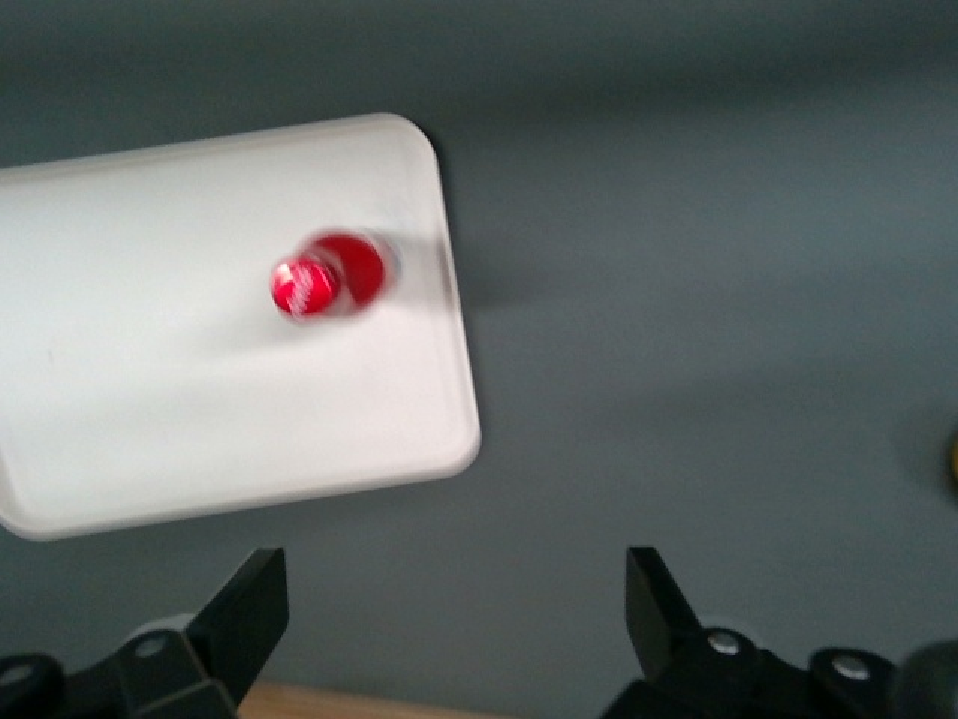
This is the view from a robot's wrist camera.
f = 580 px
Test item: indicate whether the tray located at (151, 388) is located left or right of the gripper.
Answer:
left
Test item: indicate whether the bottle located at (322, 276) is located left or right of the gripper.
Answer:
left
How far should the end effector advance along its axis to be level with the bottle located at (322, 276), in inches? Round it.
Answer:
4 in
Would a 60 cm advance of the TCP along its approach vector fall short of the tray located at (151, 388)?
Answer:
no
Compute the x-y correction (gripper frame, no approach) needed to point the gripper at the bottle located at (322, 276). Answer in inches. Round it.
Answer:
left by 2 in, up by 3 in
